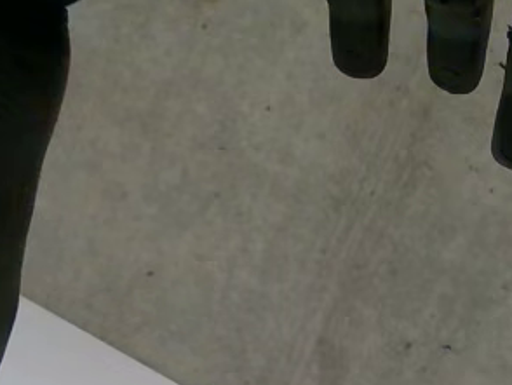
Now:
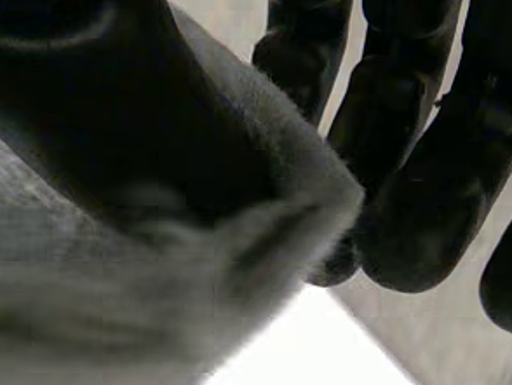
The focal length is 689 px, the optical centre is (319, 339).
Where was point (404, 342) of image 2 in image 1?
out of view
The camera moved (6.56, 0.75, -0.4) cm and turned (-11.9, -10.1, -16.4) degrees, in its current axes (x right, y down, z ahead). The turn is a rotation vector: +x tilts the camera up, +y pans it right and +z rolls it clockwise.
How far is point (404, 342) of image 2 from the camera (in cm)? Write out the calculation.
Match in image 1: out of view, so can't triangulate
Estimated depth: about 70.2 cm
